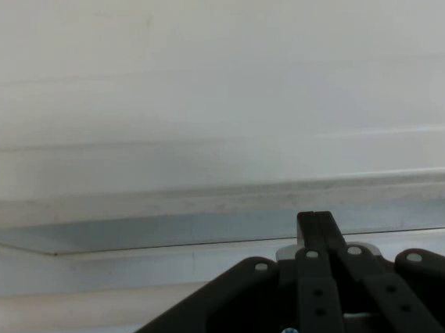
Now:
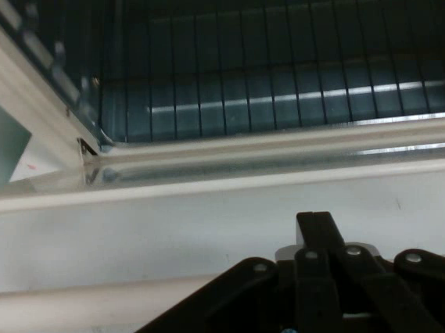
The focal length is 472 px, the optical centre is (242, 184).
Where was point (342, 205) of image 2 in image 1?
hidden
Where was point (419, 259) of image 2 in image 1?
on the gripper
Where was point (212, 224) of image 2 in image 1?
hidden
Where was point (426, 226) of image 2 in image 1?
hidden
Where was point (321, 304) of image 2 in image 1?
on the gripper
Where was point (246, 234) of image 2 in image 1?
hidden
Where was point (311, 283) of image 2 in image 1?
on the gripper
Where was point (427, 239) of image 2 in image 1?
hidden
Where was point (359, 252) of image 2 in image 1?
on the gripper
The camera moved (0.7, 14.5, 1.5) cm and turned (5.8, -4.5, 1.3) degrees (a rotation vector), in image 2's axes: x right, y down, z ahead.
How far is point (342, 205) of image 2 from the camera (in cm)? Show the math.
In image 1: hidden, so can't triangulate
Estimated depth ≈ 47.2 cm
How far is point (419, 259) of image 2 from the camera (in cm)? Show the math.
In image 1: it moves with the camera, so can't triangulate
Estimated depth ≈ 14.3 cm
